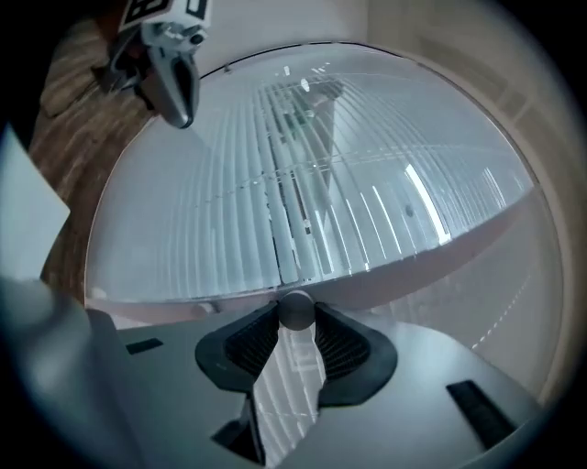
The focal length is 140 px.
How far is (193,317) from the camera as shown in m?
0.115

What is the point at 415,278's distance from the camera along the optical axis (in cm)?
9.7

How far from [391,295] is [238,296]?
136 millimetres

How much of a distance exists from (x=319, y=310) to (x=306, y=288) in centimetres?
2.1

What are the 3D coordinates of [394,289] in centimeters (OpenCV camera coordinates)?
(8.6, 4.8, 9.8)

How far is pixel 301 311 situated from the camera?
0.104 m

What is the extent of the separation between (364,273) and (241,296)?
112 mm

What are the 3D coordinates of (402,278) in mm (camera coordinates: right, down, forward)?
(94, 40, 100)

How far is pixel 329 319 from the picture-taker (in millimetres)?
83

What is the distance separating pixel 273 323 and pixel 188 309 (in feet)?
0.342

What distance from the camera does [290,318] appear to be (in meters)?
0.103

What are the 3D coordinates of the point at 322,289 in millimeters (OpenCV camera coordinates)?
(23, 47, 109)

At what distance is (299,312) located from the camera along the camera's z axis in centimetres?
10.4

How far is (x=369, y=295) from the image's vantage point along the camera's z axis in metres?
0.101

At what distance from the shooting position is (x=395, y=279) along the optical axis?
10.1 centimetres

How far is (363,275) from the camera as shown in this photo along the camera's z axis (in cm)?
10.8

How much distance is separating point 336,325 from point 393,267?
2.89 inches
